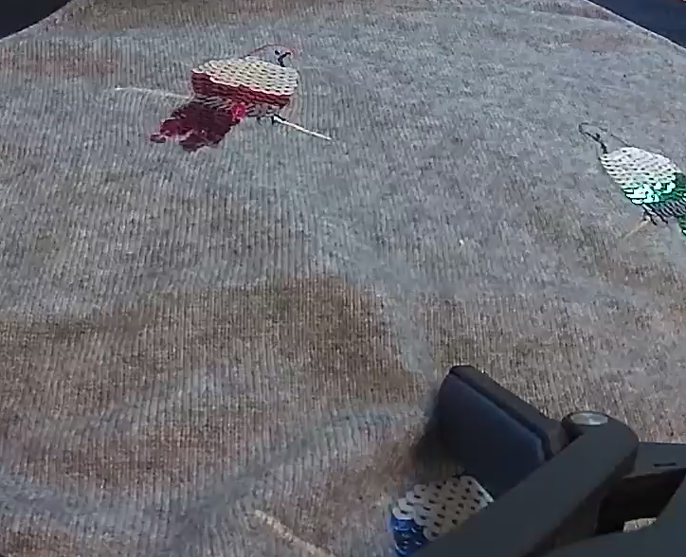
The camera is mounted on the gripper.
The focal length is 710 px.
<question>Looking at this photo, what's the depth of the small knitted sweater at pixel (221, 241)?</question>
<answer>Its depth is about 6.4 inches.</answer>
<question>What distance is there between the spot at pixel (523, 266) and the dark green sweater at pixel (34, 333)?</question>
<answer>There isn't a dark green sweater in this view.</answer>
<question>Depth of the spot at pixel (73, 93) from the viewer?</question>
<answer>Estimated at 7.5 inches.</answer>
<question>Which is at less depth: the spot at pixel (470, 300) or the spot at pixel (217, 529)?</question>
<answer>The spot at pixel (217, 529).</answer>
